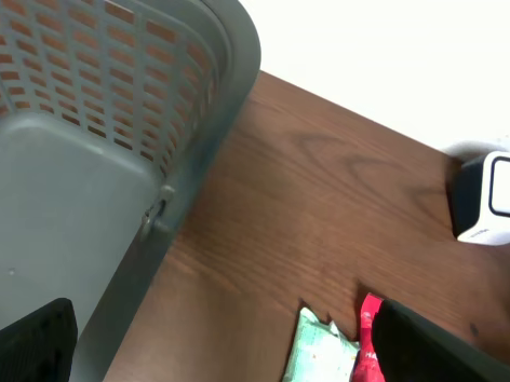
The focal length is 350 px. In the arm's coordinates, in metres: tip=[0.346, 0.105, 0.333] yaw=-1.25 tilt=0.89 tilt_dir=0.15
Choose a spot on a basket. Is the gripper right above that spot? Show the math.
Basket: pixel (37, 162)
Where the gripper would land: (157, 340)
Error right in the image ≈ -0.172 m
Error up in the image ≈ 0.210 m
Image right, in the arm's axes = (cos(yaw), sin(yaw)) = (cos(-1.25), sin(-1.25)) = (0.315, -0.949)
Image up, in the arm's axes = (-sin(yaw), cos(yaw)) = (0.949, 0.315)
Move = error right * image right + error up * image up = -0.172 * (0.315, -0.949) + 0.210 * (0.949, 0.315) = (0.145, 0.229) m
New position = tip + move = (0.346, 0.105) + (0.145, 0.229) = (0.491, 0.334) m
Distance to move = sqrt(0.145^2 + 0.229^2) = 0.271 m
Lined up (within 0.02 m)? 0.271 >= 0.02, so no
